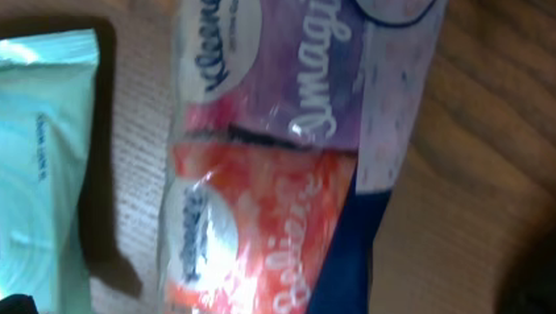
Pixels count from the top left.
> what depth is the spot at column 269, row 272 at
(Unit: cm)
The camera is 12.1 centimetres from the spot at column 269, row 272.
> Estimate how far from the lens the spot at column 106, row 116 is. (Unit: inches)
The camera is 6.6 inches from the spot at column 106, row 116.
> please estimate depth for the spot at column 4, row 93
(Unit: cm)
Looks like 13.4 centimetres.
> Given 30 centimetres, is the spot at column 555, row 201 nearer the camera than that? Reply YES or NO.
YES
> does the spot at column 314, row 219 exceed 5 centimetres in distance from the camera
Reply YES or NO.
YES
